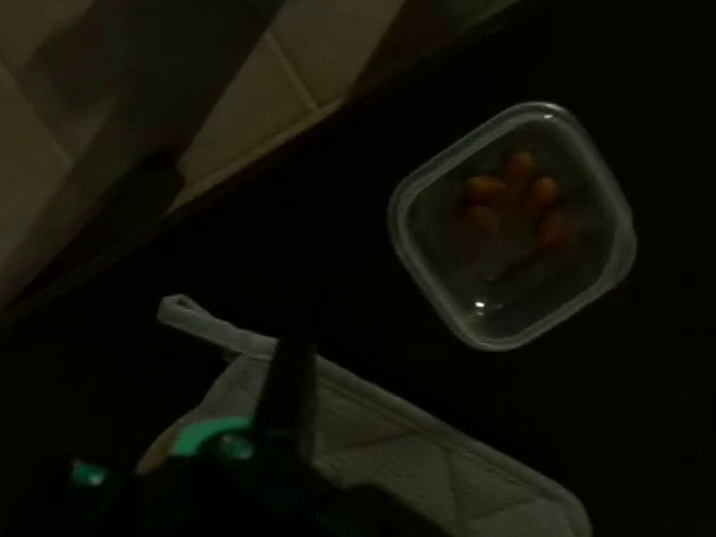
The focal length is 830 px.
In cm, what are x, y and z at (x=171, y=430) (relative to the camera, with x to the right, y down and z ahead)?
(-9.0, 7.8, 40.1)

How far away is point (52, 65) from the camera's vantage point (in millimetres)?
1145

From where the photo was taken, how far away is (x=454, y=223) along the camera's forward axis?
14.57 inches

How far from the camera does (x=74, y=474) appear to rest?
10.7cm

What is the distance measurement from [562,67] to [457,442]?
177 millimetres

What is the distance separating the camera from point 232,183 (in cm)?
37.6

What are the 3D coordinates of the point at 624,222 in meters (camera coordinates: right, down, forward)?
(0.120, -0.021, 0.370)

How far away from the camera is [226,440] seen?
11.6 cm

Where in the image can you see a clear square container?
(514, 308)

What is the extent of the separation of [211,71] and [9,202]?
14.24 inches

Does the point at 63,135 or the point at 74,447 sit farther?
the point at 63,135

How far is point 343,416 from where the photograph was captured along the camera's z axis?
0.382 m

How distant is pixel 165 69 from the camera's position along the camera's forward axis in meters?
1.135

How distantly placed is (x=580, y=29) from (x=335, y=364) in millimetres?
182

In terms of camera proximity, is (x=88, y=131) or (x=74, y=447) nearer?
(x=74, y=447)

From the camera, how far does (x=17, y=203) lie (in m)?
1.218

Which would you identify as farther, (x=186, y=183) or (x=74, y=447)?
(x=186, y=183)

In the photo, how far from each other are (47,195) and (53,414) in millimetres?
878
